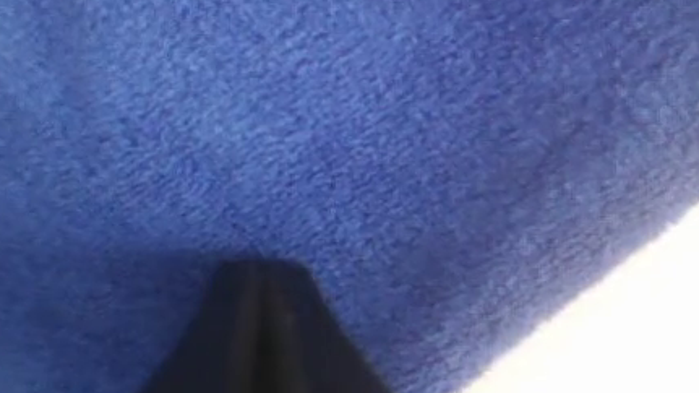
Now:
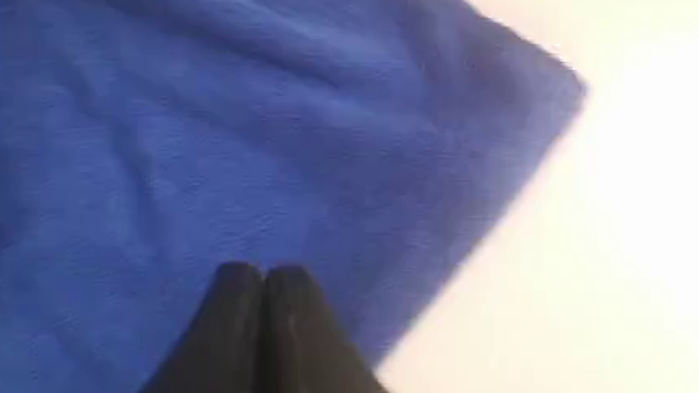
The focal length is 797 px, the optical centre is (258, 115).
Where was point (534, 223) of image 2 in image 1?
out of view
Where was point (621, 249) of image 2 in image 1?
out of view
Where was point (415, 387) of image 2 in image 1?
out of view
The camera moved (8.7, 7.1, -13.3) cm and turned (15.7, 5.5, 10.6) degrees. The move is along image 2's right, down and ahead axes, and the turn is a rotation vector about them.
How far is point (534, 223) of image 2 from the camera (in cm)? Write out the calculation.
Same point in image 1: out of view, so can't triangulate
Depth ≈ 26.8 cm
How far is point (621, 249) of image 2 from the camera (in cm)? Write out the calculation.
Same point in image 1: out of view, so can't triangulate
Depth ≈ 27.1 cm
